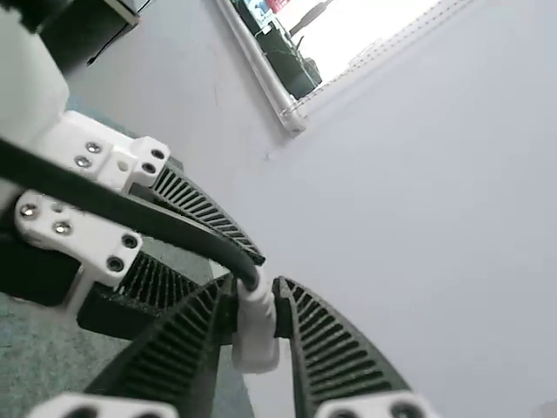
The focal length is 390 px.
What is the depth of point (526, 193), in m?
0.49
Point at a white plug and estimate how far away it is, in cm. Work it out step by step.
Location: (256, 326)
Opposite edges: (238, 320), (276, 320)
Size in the image = 276 − 238 = 38 px
Physical size ≈ 1.1 cm
Distance from the camera = focal length × physical size ÷ size in the image = 390 × 1.1 ÷ 38 = 11.3 cm
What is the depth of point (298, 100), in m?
0.71
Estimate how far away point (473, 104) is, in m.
0.56
